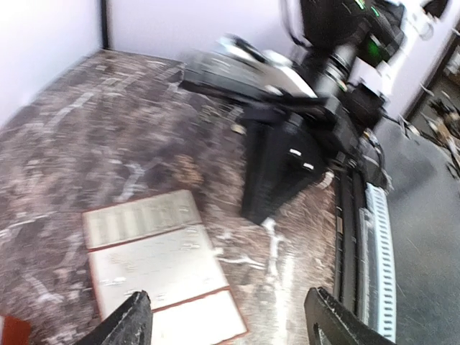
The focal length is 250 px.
[INFO] gripper lateral delta to the marble seen at (112,134): 8.3 inches to the left
[INFO] the marble seen at (112,134) depth along approach from the gripper tips: 13.9 inches
